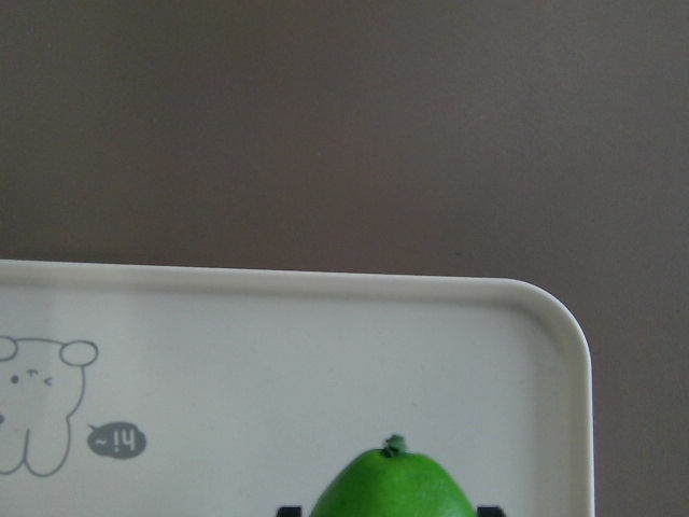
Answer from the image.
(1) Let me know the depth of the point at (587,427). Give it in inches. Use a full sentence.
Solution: The estimated depth of the point at (587,427) from the camera is 8.1 inches.
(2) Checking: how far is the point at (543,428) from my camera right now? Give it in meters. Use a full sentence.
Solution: In camera coordinates, the point at (543,428) has a depth of 0.210 meters.
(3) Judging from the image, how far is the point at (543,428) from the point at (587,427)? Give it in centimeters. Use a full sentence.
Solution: distance from the point at (543,428) to the point at (587,427) is roughly 1.7 centimeters
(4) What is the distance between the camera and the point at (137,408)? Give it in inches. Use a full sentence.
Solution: The camera is separated from the point at (137,408) by 9.1 inches.
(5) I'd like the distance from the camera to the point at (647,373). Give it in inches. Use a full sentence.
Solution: Looking through the camera, the point at (647,373) is about 8.3 inches away.
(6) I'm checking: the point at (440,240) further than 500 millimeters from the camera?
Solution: no
